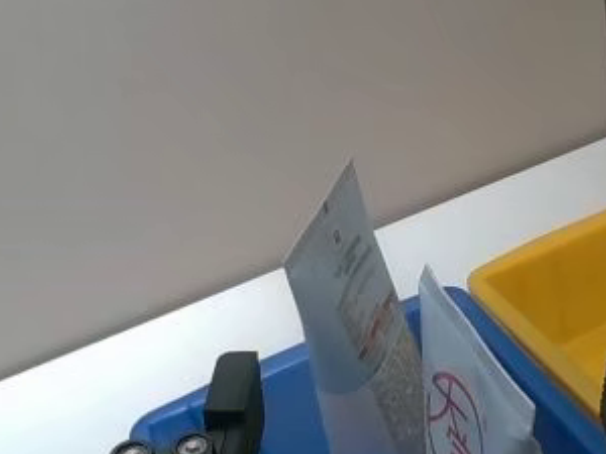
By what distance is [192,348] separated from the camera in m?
0.52

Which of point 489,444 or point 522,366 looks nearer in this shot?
point 489,444

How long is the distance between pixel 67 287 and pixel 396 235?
0.746ft

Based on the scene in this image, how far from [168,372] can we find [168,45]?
0.651ft

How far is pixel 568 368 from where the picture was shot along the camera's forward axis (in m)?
0.29

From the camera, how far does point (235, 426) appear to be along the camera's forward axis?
16.0 cm

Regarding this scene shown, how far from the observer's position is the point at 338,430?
0.27 m

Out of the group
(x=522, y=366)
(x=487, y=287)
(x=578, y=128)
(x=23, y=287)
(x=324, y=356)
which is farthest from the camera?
(x=578, y=128)

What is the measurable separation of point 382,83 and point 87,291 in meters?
0.24

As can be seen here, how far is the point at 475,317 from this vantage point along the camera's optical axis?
33.7 cm

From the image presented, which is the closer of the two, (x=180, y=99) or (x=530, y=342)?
(x=530, y=342)

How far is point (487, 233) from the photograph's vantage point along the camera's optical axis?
561 millimetres

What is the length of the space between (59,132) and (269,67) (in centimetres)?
13.5

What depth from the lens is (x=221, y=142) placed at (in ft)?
1.76

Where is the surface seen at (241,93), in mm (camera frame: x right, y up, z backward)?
(-38, 85, -529)

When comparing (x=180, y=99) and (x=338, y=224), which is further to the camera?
(x=180, y=99)

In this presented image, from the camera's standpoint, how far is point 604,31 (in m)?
0.62

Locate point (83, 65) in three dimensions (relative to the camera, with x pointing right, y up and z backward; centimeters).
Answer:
(-12.5, 9.3, -48.7)

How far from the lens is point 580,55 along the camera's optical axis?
622 mm

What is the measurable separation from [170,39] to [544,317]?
0.28m

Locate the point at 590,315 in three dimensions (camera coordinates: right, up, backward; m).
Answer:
(0.159, -0.049, -0.422)

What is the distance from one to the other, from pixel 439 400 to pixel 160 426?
195mm

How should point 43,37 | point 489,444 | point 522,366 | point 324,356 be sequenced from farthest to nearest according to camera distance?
1. point 43,37
2. point 522,366
3. point 324,356
4. point 489,444
